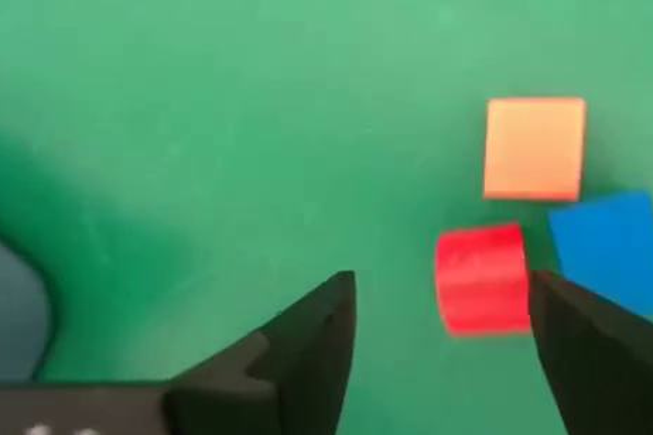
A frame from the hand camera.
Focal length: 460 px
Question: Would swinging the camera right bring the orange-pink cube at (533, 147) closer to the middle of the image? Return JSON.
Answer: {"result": "yes"}

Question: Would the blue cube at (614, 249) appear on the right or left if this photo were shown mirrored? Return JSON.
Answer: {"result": "left"}

